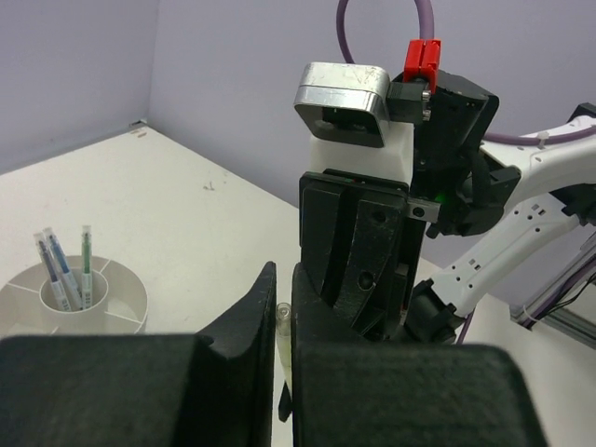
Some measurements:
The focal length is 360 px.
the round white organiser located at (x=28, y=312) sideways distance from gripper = left by 286 millimetres
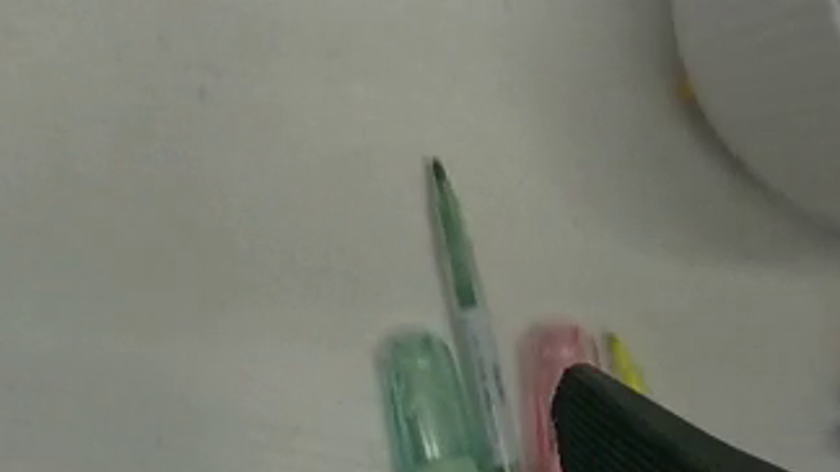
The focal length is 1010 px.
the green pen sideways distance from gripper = right by 64 millimetres
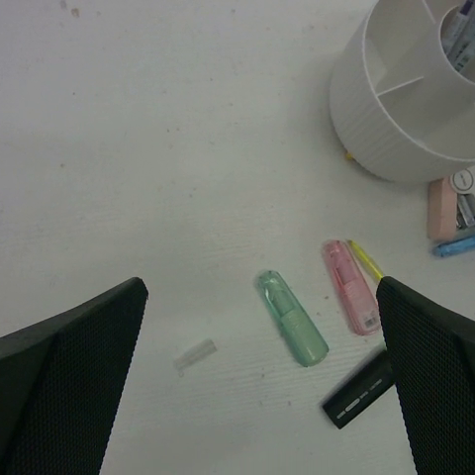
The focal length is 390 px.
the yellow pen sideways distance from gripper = right by 89 millimetres
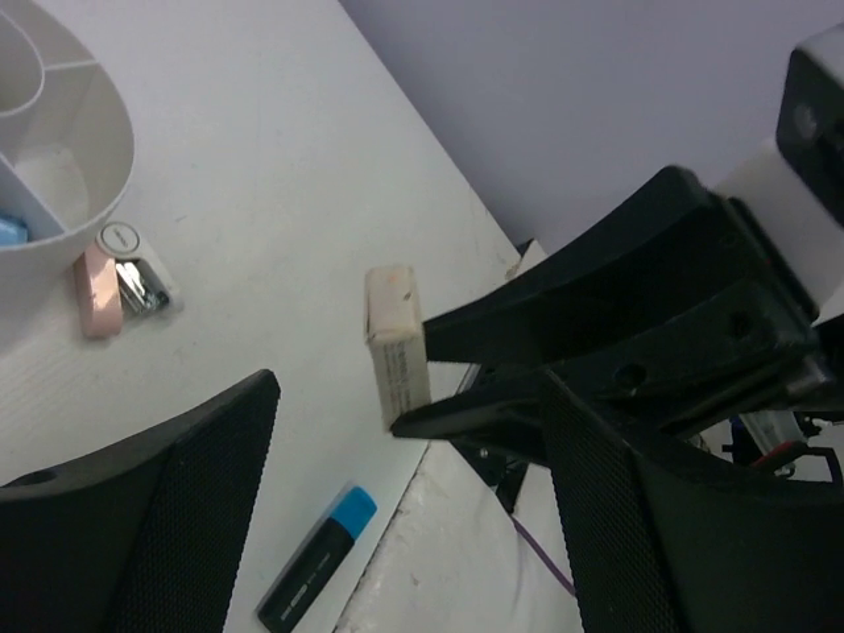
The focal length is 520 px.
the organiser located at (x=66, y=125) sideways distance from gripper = left by 189 millimetres
